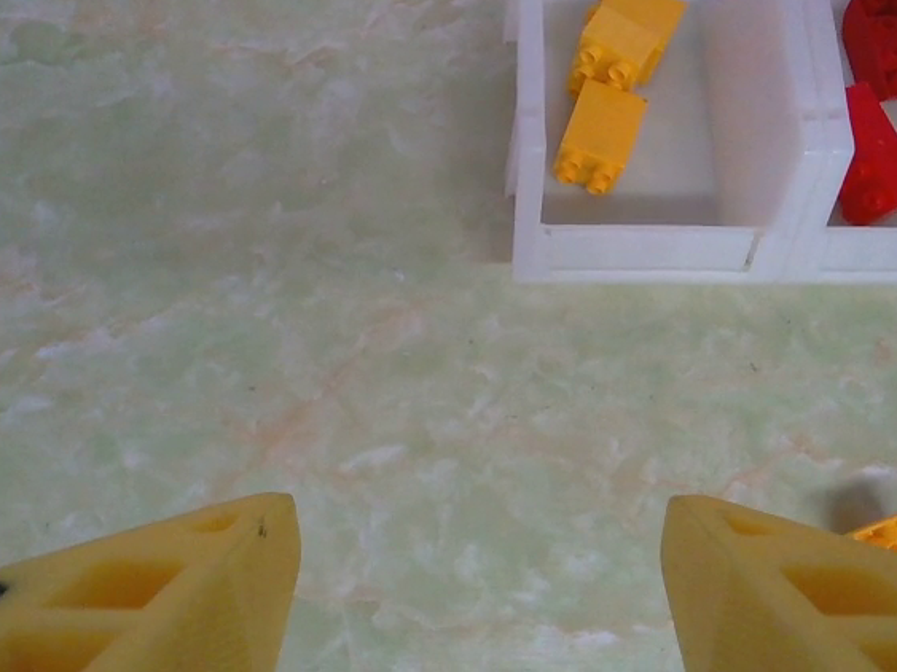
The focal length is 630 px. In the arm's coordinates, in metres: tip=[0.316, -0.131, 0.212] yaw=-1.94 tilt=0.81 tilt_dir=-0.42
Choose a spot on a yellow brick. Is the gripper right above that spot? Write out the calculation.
Yellow brick: at (598, 140)
Spot straight below the gripper: (458, 482)
Error right in the image ≈ 0.062 m
Error up in the image ≈ 0.153 m
Image right, in the arm's axes = (cos(yaw), sin(yaw)) = (cos(-1.94), sin(-1.94)) = (-0.361, -0.933)
Image up, in the arm's axes = (-sin(yaw), cos(yaw)) = (0.933, -0.361)
Move = error right * image right + error up * image up = 0.062 * (-0.361, -0.933) + 0.153 * (0.933, -0.361) = (0.120, -0.113) m
Target = tip + move = (0.316, -0.131) + (0.120, -0.113) = (0.436, -0.244) m
Distance to move = sqrt(0.120^2 + (-0.113)^2) = 0.165 m
Lined up (within 0.02 m)? 0.165 >= 0.02, so no
